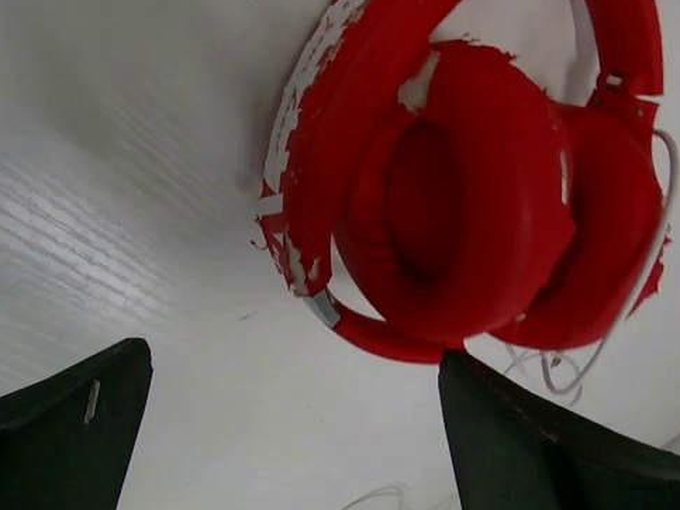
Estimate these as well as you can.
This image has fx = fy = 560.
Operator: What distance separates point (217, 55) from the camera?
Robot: 15.9 cm.
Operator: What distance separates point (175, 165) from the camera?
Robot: 17.4 cm.
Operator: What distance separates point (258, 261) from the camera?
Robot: 21.5 cm.
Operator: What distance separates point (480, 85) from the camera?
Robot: 14.6 cm.
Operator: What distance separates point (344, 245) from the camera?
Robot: 19.1 cm.
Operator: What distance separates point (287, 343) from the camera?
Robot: 25.6 cm.
